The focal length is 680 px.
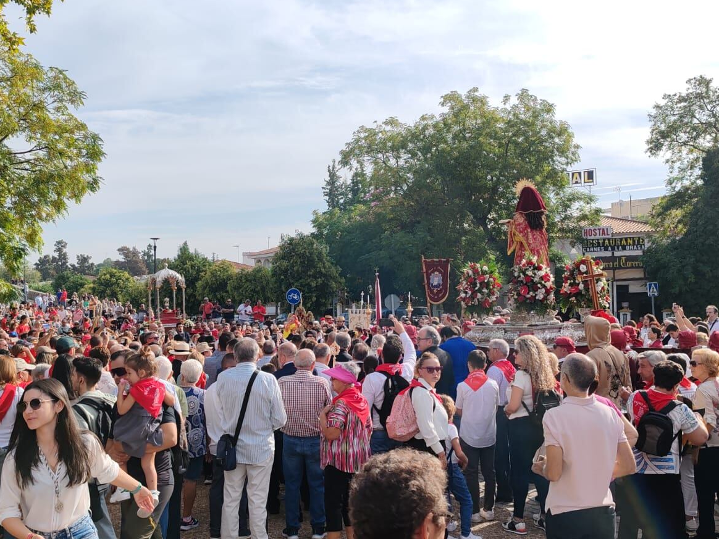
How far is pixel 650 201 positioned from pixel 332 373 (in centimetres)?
7019

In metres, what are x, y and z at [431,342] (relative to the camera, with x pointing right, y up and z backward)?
(0.86, -0.89, -8.29)

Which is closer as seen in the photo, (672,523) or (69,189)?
(672,523)

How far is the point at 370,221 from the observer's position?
4214cm

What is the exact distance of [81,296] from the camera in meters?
59.6

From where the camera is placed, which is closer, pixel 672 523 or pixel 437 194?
pixel 672 523

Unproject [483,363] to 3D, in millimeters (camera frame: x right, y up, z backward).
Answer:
(1212, -922, -6778)

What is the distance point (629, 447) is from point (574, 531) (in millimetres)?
557

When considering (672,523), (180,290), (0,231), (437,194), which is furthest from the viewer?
(180,290)

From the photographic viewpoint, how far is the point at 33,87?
17822mm

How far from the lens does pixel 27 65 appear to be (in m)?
18.0

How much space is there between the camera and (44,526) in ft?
10.8

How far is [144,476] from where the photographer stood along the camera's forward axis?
16.1 feet

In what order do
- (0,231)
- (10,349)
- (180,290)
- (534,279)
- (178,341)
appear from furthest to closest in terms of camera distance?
(180,290)
(0,231)
(534,279)
(178,341)
(10,349)

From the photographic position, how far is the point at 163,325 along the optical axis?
26.7 m

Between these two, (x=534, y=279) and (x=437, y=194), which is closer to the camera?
(x=534, y=279)

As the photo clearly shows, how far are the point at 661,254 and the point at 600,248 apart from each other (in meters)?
7.80

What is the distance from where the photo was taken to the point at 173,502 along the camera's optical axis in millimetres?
6001

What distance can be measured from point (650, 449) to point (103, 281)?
59.6 m

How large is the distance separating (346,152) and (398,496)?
4123 cm

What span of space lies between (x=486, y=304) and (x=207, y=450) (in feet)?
32.3

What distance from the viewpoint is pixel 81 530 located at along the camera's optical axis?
11.1 ft

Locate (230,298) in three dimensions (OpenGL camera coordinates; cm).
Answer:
(-896, -201, -4705)
